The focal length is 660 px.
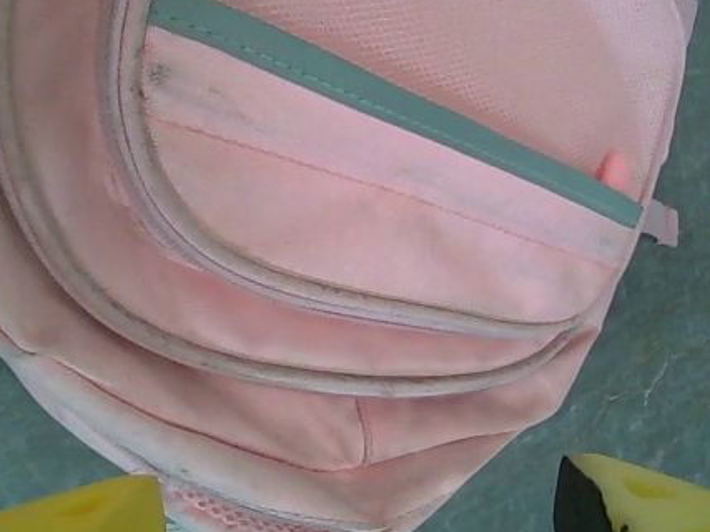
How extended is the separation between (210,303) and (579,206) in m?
0.136

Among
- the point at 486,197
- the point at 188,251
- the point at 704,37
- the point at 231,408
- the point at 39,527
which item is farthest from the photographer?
the point at 704,37

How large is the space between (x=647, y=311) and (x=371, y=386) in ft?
1.029

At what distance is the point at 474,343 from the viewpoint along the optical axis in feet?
0.751

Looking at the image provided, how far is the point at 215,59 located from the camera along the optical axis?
145 millimetres

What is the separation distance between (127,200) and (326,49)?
6.2cm

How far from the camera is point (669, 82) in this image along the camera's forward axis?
0.266 m

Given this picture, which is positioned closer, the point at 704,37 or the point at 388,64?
the point at 388,64

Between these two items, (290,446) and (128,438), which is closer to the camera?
(128,438)

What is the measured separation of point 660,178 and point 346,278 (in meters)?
0.351

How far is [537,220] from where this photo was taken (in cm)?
22.1

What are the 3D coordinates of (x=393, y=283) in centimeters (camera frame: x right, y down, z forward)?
(1.1, 0.5, 19.0)

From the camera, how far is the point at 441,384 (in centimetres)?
22.2

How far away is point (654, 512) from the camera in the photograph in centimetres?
7.0

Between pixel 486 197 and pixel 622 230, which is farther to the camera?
pixel 622 230

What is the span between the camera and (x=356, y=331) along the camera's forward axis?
0.197 meters

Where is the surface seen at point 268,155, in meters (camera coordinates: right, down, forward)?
(-0.021, -0.027, 0.159)

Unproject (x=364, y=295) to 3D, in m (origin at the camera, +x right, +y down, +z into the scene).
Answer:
(0.003, 0.008, 0.186)

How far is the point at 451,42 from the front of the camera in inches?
7.51

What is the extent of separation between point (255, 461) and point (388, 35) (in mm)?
122

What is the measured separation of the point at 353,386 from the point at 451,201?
6.3cm

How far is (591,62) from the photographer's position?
0.236 meters

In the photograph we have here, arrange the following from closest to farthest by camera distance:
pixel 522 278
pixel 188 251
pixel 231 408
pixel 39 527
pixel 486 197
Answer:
pixel 39 527
pixel 188 251
pixel 231 408
pixel 486 197
pixel 522 278
